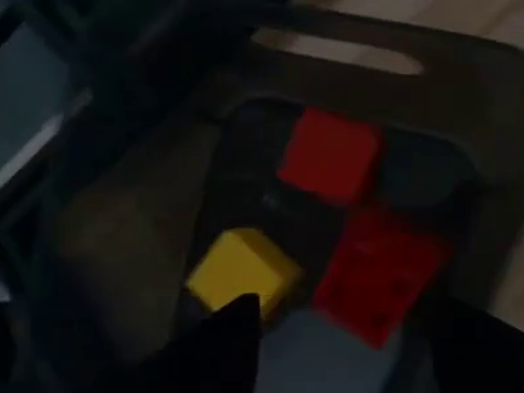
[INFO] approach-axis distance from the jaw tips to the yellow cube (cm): 5
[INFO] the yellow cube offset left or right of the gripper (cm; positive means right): -4
